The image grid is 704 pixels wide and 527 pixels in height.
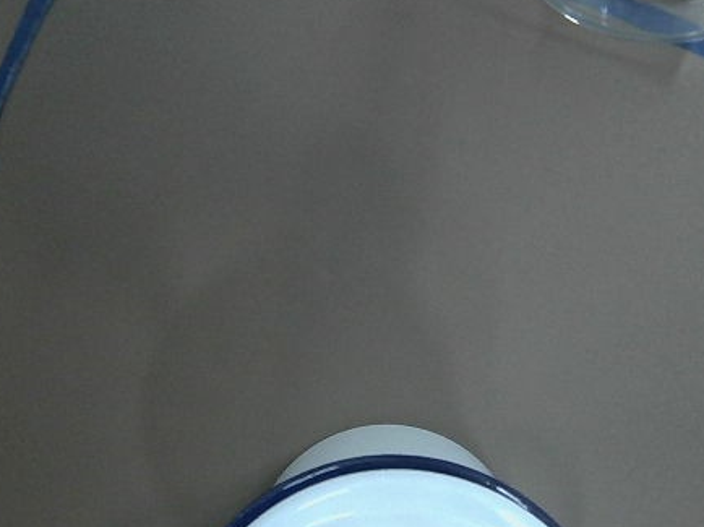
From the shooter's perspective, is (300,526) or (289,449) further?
(289,449)

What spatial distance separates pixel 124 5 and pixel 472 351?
0.605 feet

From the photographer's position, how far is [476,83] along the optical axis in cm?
28.4

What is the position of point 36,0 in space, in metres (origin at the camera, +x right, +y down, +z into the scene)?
(-0.119, -0.099, 0.291)

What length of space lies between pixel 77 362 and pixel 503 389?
0.525ft

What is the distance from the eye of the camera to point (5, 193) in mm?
288

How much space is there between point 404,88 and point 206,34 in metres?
0.077

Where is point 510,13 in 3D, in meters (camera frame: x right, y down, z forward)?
(0.059, -0.093, 0.286)

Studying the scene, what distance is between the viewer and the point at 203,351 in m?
0.282

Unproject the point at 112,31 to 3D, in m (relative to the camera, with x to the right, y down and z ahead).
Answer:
(-0.090, -0.087, 0.290)

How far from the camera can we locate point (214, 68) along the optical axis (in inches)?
11.32

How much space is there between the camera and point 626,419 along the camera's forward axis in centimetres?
27.5

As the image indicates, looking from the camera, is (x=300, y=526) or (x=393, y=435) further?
(x=393, y=435)

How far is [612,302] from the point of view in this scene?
0.911 ft

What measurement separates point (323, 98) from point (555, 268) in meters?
0.107

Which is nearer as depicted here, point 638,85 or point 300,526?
point 300,526

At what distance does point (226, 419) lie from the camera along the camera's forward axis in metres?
0.280

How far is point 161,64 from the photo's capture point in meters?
0.288

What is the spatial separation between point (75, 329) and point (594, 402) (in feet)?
0.642

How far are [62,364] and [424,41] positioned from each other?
182 millimetres

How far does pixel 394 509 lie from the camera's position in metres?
0.176
